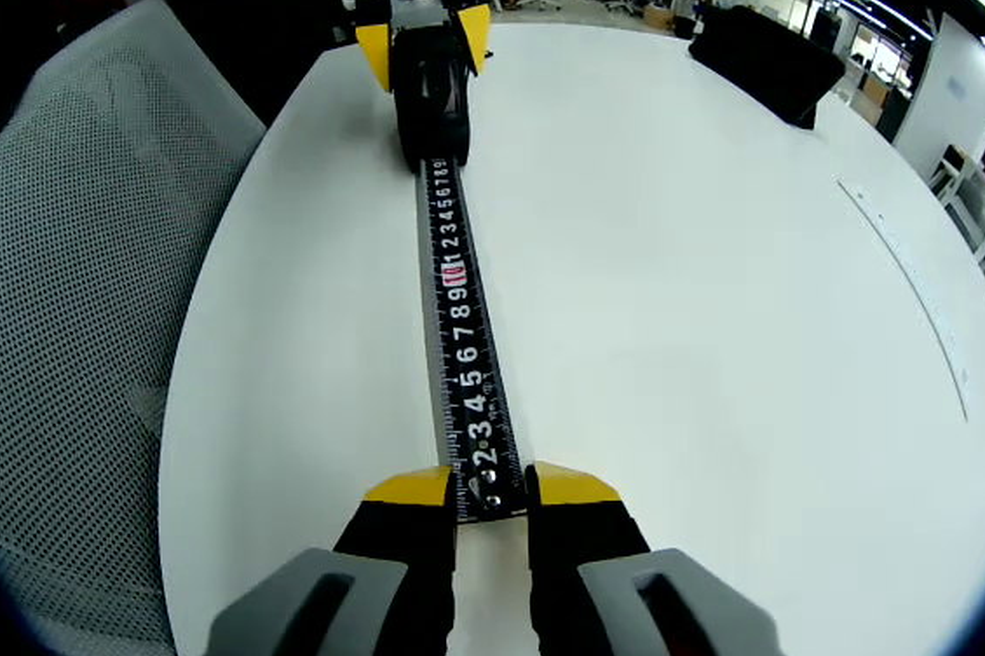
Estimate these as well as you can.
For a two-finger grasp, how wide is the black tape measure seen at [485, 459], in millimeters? About 21 mm.
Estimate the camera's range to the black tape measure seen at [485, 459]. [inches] The camera is 4.4 in from the black tape measure seen at [485, 459].
